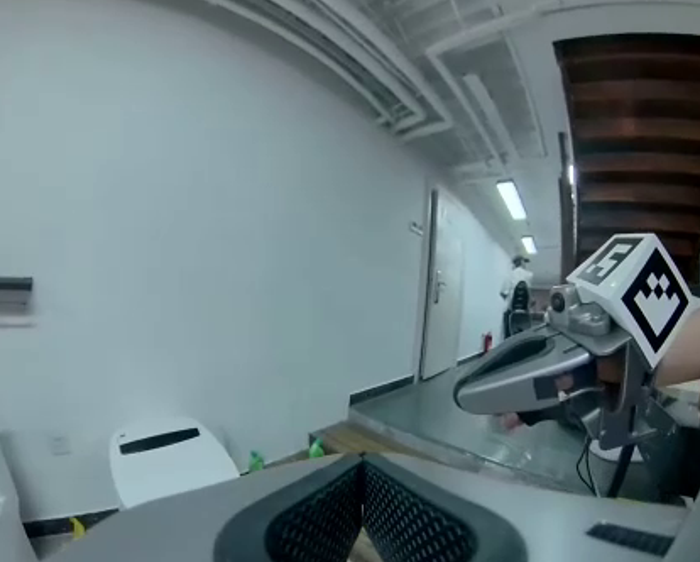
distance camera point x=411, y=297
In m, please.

Roughly 2.305 meters.

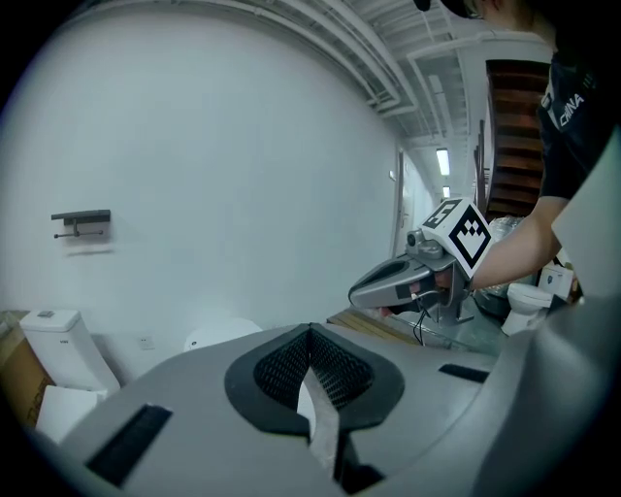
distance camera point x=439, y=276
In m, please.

Roughly 0.133 meters.

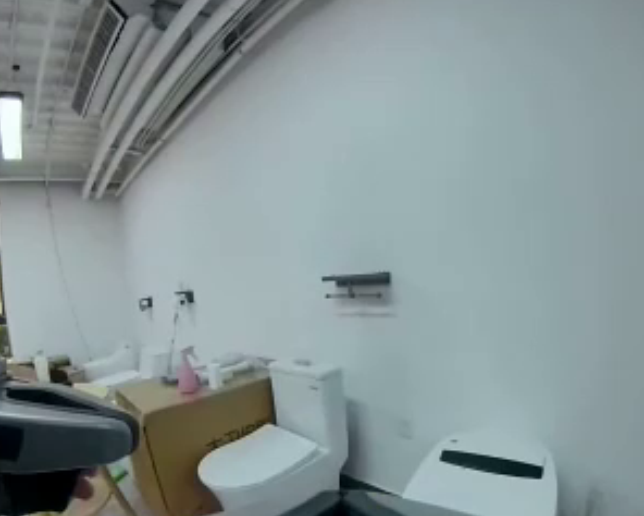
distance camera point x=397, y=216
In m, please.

Roughly 1.275 meters.

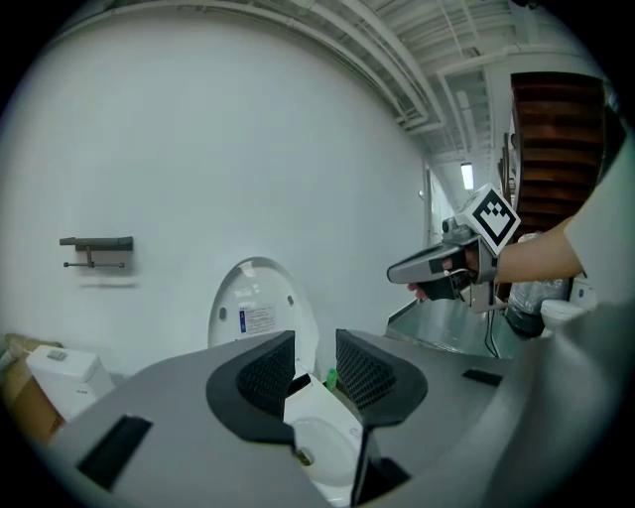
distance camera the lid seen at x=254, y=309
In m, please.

Roughly 0.515 meters.

